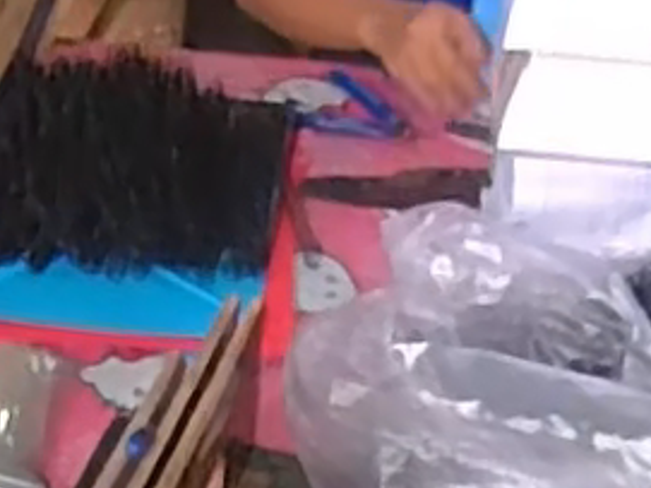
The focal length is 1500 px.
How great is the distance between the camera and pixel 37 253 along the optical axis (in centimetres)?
104.9

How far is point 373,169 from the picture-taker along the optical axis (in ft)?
4.020

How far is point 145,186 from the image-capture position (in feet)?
3.572

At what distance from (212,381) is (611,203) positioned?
0.268 meters

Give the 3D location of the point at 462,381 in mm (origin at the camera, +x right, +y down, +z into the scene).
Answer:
(63, 64, 711)

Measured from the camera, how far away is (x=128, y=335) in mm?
1012

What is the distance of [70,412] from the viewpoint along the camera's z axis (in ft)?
3.094

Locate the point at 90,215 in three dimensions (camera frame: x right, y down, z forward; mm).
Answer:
(-163, -20, 1033)

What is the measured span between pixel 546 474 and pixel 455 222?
0.421 feet

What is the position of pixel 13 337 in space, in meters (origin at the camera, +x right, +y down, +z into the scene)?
(-0.213, 0.064, 1.009)

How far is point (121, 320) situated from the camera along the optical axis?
1.059 meters

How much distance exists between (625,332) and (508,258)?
66 mm

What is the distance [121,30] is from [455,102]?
4.714 ft

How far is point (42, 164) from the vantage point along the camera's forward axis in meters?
1.084

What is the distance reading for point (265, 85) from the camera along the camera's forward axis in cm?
134.3

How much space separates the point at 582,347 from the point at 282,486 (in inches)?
8.81

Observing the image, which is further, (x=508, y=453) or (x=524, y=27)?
(x=524, y=27)

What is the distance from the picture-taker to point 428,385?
28.11 inches

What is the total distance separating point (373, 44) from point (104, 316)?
1.343 feet
